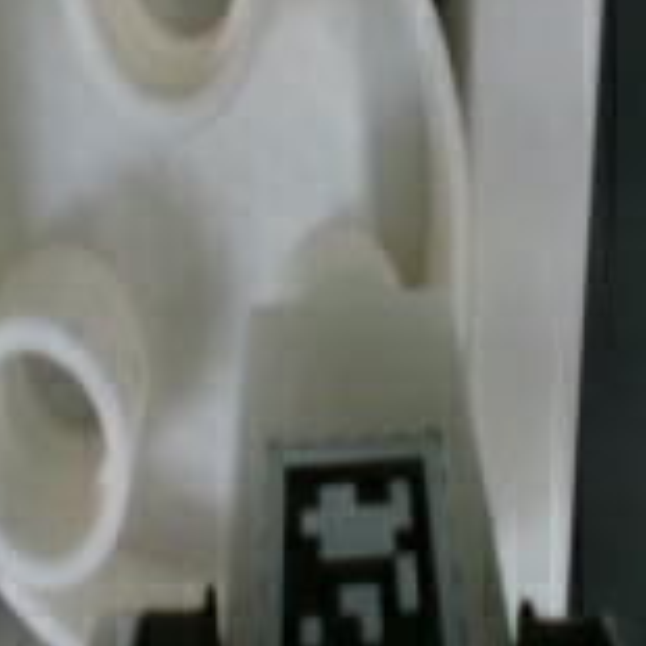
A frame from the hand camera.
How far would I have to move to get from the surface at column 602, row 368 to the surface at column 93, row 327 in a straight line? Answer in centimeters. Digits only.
11
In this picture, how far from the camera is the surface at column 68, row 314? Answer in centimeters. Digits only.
12
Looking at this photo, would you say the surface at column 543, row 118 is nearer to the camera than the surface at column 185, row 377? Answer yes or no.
yes
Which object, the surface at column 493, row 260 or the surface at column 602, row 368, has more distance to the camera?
surface at column 602, row 368
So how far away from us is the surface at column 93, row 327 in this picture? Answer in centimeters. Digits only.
13
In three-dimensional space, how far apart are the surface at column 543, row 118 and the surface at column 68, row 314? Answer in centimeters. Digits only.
9
